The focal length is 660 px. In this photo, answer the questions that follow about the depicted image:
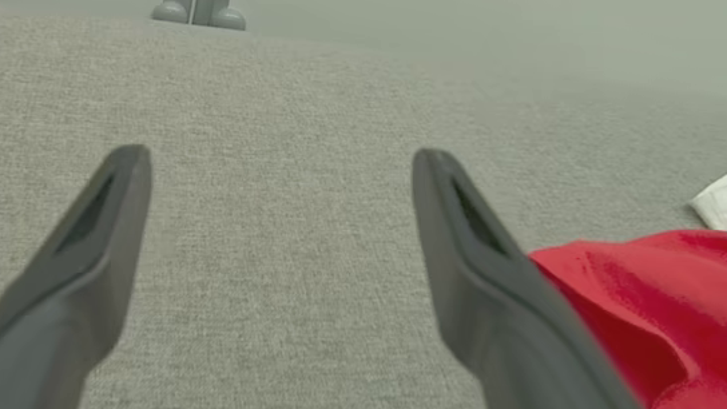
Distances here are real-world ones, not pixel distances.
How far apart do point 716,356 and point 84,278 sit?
0.247 m

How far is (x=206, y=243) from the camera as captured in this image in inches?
9.38

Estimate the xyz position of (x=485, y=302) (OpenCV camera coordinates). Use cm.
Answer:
(1.5, 1.2, 8.4)

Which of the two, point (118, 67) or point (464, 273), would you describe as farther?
point (118, 67)

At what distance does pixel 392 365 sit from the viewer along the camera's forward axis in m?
0.226

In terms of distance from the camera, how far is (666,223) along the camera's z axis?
355 millimetres

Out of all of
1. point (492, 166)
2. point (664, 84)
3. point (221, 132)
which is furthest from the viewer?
point (664, 84)

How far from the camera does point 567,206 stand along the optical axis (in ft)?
1.108

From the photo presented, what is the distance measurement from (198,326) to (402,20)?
2.178 ft

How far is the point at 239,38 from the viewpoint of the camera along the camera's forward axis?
400 millimetres

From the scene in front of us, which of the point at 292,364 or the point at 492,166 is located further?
the point at 492,166

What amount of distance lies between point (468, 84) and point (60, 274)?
38.7 centimetres

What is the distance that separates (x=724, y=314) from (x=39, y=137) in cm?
27.0

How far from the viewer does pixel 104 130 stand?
0.885ft

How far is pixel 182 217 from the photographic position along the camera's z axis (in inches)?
9.59

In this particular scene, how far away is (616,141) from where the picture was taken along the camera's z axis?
0.426 metres

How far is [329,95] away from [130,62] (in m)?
0.110

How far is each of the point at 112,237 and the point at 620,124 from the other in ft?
1.404

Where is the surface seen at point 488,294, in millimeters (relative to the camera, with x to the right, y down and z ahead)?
(15, 11, 84)

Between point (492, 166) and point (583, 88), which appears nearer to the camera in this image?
point (492, 166)

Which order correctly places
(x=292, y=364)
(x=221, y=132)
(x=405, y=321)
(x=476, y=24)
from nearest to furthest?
(x=292, y=364) → (x=405, y=321) → (x=221, y=132) → (x=476, y=24)

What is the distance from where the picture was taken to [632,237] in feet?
1.101

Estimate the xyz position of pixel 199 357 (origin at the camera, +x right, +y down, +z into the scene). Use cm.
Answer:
(-5.1, 4.7, 20.2)
